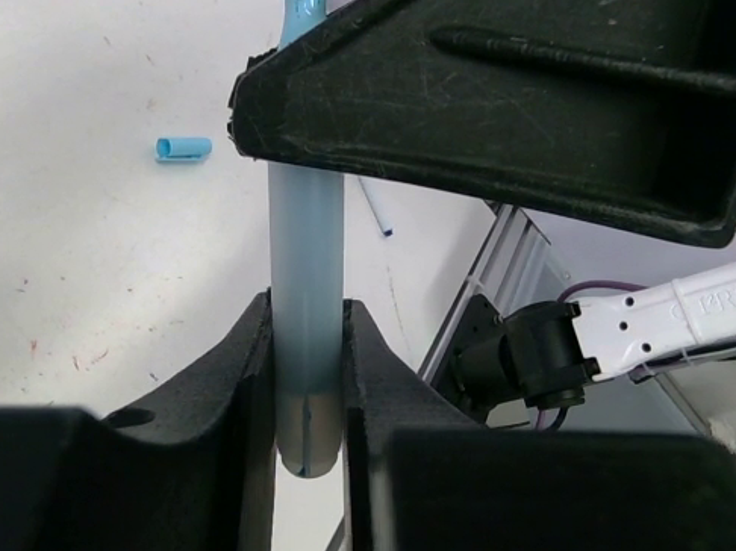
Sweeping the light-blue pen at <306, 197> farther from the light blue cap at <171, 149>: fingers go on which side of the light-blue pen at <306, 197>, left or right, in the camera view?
left
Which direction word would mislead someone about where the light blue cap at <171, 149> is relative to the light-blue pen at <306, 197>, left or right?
right
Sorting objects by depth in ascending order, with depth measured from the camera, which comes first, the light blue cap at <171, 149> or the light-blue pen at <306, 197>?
the light-blue pen
